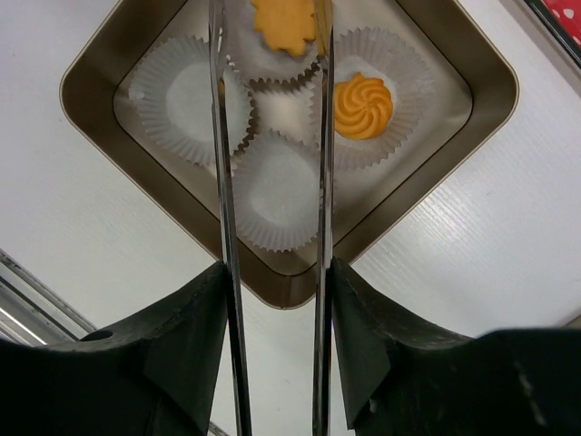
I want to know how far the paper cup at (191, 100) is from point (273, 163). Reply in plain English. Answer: The vector from the paper cup at (191, 100) to point (273, 163) has a length of 2.7 inches.
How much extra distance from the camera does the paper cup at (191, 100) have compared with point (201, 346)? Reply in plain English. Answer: Along the optical axis, the paper cup at (191, 100) is offset behind point (201, 346) by 5.3 inches.
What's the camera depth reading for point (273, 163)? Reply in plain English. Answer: By my estimate, point (273, 163) is 9.5 inches from the camera.
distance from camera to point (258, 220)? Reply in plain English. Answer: Point (258, 220) is at a depth of 9.7 inches.
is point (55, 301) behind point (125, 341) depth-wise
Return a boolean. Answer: true
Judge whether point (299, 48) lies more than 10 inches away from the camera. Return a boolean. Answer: false
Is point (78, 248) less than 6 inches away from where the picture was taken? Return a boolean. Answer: false
